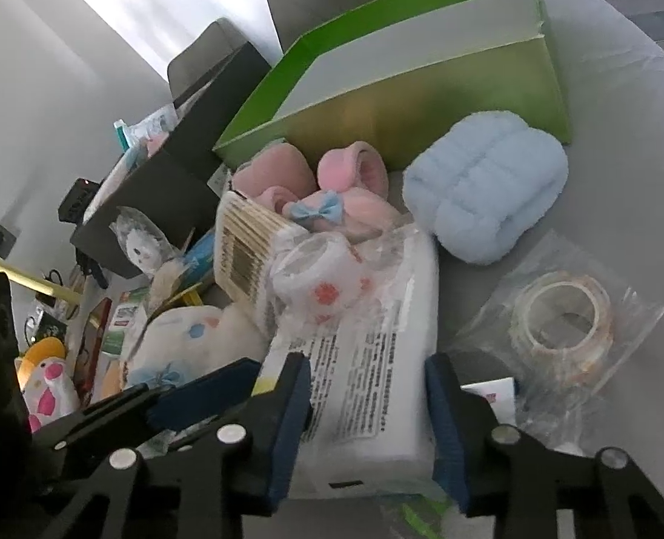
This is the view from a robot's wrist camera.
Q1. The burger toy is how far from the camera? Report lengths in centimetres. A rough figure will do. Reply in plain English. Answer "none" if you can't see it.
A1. none

Q2. Find the distance between the spot at (308, 42) and the camera. Report lengths in centimetres. A rough figure will do. Reply in plain English.
A2. From the lens, the spot at (308, 42) is about 37 cm away.

Q3. Locate a white printed packet and estimate the distance from the camera (centimetres). Answer "none" if you can't see it.
A3. (372, 378), 12 cm

Q4. distance the spot at (242, 461) and the spot at (338, 294)
Report lengths in centimetres. A rough figure will do. Reply in plain English.
A4. The spot at (338, 294) lies at a distance from the spot at (242, 461) of about 9 cm.

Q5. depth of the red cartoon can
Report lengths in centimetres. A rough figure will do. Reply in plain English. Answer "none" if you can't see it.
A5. none

